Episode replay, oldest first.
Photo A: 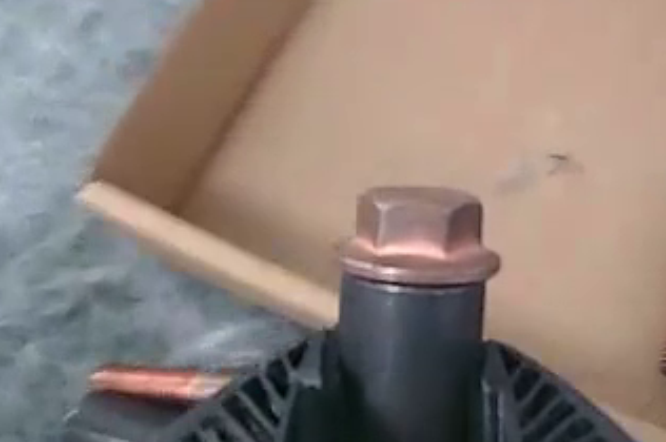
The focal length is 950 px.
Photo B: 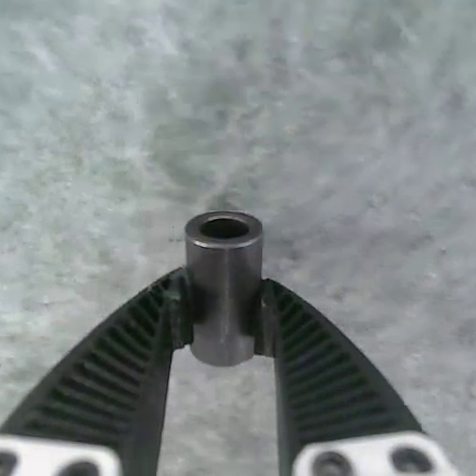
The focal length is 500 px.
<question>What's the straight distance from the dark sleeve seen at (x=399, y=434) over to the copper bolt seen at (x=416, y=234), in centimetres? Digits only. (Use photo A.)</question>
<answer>2.4</answer>
